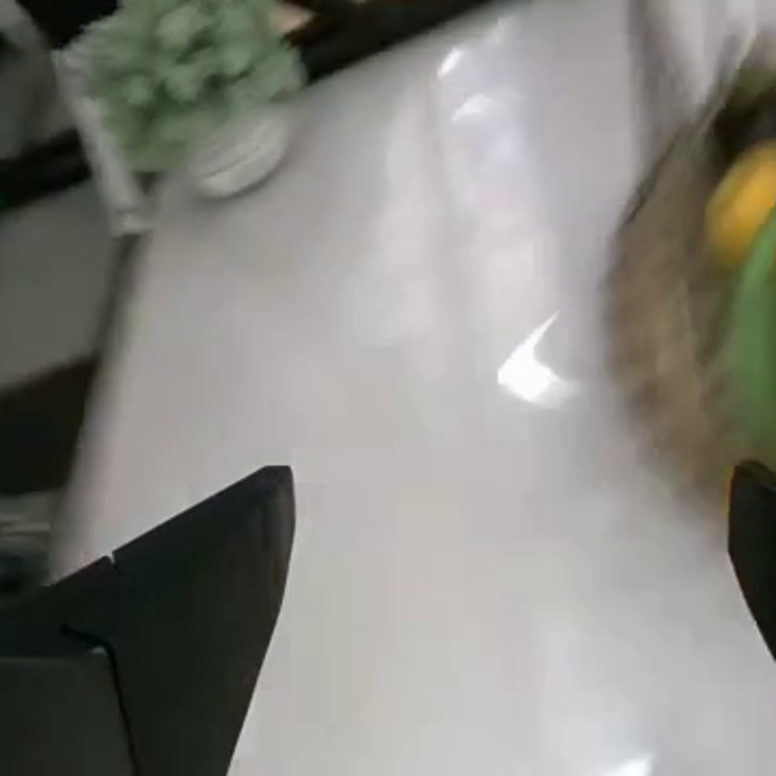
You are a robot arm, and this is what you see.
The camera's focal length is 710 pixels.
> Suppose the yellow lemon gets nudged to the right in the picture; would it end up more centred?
no
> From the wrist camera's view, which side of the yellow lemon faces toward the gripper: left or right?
left
